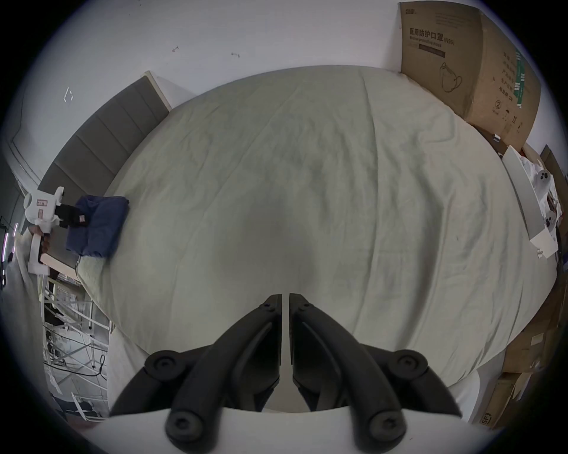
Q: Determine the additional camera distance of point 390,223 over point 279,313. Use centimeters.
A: 8.2 centimeters
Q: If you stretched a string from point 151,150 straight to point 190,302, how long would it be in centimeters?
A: 61.8 centimeters
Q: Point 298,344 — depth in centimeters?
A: 7.8 centimeters
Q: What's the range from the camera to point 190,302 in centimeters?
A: 17.2 centimeters
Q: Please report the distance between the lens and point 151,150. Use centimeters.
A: 46.1 centimeters
